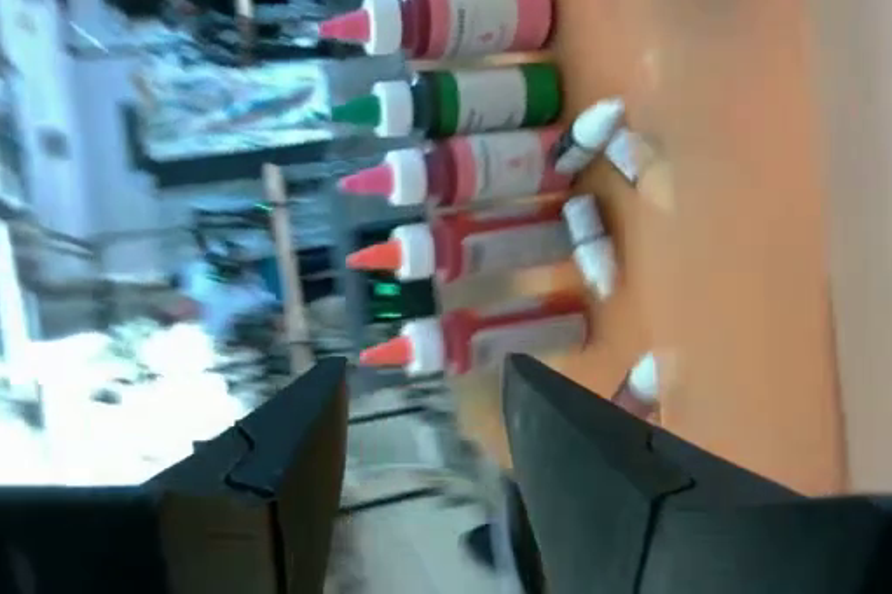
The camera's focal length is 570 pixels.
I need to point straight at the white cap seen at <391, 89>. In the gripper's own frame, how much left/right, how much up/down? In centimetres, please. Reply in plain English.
To center the white cap seen at <391, 89> on the tool axis, the gripper moves 0.4 cm to the left and 5.1 cm up.
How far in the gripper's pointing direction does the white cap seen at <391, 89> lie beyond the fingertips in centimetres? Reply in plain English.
The approach depth from the fingertips to the white cap seen at <391, 89> is about 19.4 cm.
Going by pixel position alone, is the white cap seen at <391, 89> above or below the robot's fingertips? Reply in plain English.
In the picture, the white cap seen at <391, 89> is above the robot's fingertips.
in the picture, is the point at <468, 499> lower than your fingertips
Yes.
